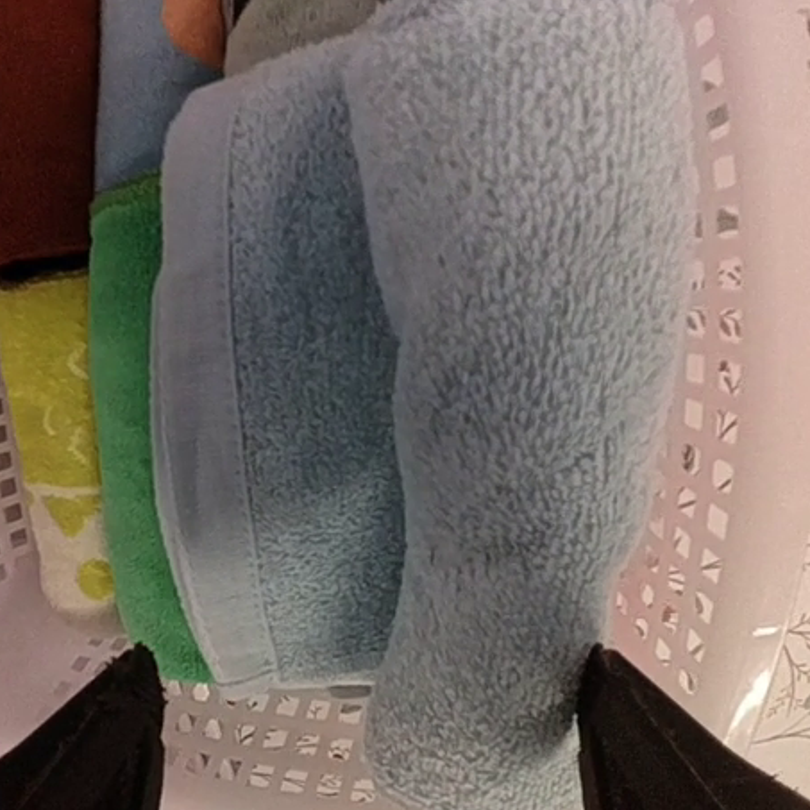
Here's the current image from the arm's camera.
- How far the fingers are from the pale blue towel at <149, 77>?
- Around 16.5 cm, I'd say.
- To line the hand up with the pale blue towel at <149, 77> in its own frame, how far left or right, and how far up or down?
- Move 6.5 cm to the left and 9.9 cm up.
